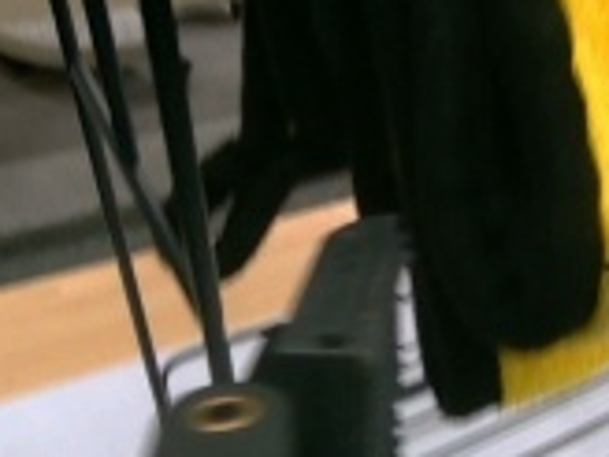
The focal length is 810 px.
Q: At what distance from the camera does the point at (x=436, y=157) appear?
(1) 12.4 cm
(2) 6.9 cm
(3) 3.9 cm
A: 1
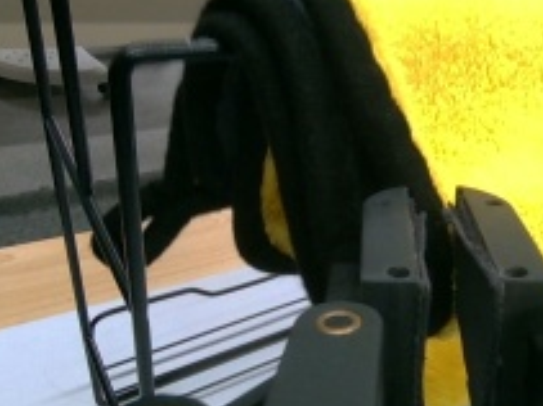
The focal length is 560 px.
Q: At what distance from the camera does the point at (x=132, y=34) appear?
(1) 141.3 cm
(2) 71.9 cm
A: 1
